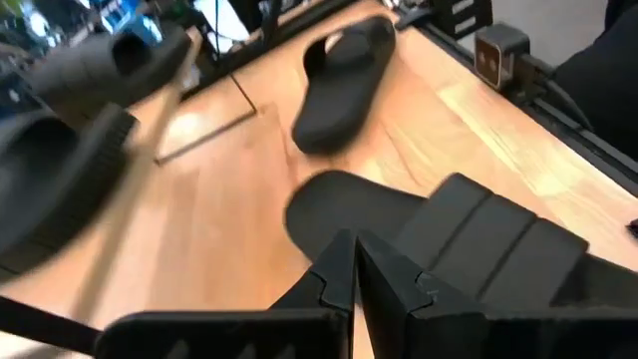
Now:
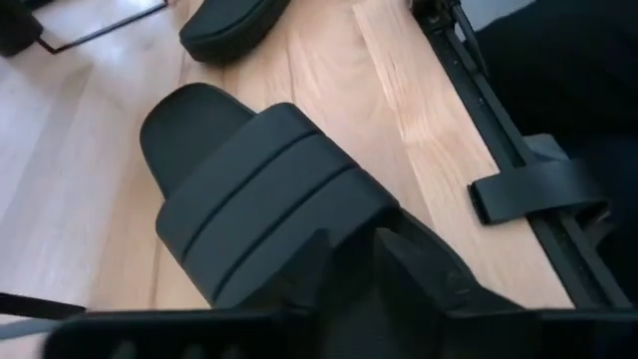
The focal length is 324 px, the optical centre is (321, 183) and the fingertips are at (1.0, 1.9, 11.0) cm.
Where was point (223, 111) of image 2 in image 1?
[365, 191]
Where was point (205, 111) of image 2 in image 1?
[346, 192]
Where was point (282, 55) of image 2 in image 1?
[384, 139]
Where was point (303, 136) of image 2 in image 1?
[485, 198]
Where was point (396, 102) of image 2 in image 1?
[515, 164]
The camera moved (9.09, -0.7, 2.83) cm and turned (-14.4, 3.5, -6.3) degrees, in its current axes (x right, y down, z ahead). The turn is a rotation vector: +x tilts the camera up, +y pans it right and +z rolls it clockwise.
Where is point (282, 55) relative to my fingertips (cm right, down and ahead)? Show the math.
Match in image 1: (384, 139)
Lens distortion: small
With the camera's turn undone = (384, 139) rotated by (14.4, -3.5, 6.3) degrees = (376, 59)
Disparity in x = 376 - 282 = 94 px
Pixels from centre = 376 - 321 = 55 px
Depth = (focal length · move right - pixels from centre · move ahead) / disparity = (324 · 9.09 - 55 · 2.83) / 94 = (2945.16 - 155.65) / 94 = 2789.51 / 94 = 29.7 cm
Right of the camera = (x - centre x) · depth / focal length = (282 - 321) · 29.7 / 324 = -3.6 cm
Down from the camera = (y - centre y) · depth / focal length = (55 - 183) · 29.7 / 324 = -11.7 cm
From the fingertips = (right, down, depth) - fingertips = (-3.6, -11.7, 29.7) - (1.0, 1.9, 11.0) = (-4.6, -13.6, 18.7) cm
Is that point where the fingertips would close? no
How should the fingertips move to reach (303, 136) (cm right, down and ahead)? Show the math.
Match in image 1: (485, 198)
Lens distortion: small
With the camera's turn undone = (485, 198) rotated by (14.4, -3.5, 6.3) degrees = (465, 133)
Disparity in x = 465 - 303 = 162 px
Pixels from centre = 465 - 321 = 144 px
Depth = (focal length · move right - pixels from centre · move ahead) / disparity = (324 · 9.09 - 144 · 2.83) / 162 = (2945.16 - 407.52) / 162 = 2537.64 / 162 = 15.7 cm
Right of the camera = (x - centre x) · depth / focal length = (303 - 321) · 15.7 / 324 = -0.9 cm
Down from the camera = (y - centre y) · depth / focal length = (136 - 183) · 15.7 / 324 = -2.3 cm
From the fingertips = (right, down, depth) - fingertips = (-0.9, -2.3, 15.7) - (1.0, 1.9, 11.0) = (-1.9, -4.2, 4.7) cm
Is that point where the fingertips would close? no
